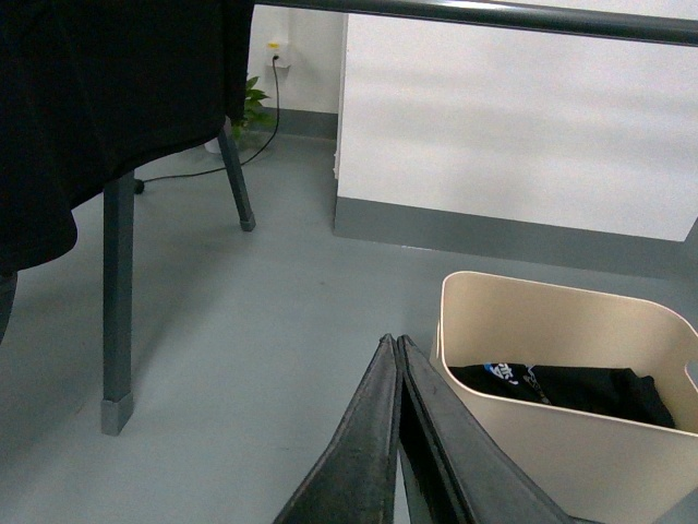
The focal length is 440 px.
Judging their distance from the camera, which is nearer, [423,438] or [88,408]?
[423,438]

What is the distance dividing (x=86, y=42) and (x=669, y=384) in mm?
841

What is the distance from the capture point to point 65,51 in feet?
1.133

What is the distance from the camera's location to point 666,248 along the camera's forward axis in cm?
112.9

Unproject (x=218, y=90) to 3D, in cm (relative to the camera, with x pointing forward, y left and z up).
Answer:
(53.5, 16.1, 22.0)

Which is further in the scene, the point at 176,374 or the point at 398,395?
the point at 176,374

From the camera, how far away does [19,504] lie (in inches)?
22.57

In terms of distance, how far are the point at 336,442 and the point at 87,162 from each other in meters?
0.415

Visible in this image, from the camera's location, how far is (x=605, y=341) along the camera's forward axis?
721 mm

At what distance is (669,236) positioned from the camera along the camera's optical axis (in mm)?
1118

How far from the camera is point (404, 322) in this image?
0.925 meters

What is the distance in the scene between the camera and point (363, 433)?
0.222ft

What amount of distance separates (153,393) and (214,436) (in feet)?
0.468

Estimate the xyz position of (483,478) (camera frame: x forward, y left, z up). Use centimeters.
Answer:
(6.1, -1.9, -2.9)

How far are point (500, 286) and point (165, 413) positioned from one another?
1.894 ft

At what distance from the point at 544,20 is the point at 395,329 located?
599 mm

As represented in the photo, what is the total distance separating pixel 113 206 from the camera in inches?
23.10

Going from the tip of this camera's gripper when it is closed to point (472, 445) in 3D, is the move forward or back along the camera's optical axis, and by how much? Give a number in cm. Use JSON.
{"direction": "back", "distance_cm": 3.6}

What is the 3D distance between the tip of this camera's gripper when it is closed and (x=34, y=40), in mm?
374

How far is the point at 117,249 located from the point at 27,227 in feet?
0.992

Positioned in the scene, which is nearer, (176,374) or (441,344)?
(441,344)

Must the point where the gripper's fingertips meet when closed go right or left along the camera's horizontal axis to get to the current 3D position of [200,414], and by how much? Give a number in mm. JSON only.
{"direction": "left", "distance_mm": 252}

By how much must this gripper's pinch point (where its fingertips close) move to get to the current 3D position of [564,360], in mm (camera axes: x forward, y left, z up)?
(652, -366, -142)

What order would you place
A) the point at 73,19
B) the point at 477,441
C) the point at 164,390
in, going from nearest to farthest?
the point at 477,441
the point at 73,19
the point at 164,390

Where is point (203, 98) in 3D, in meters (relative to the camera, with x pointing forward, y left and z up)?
(0.511, 0.171, 0.200)

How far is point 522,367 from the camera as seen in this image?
0.759 meters

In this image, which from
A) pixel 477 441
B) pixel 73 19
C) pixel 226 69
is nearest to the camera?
pixel 477 441
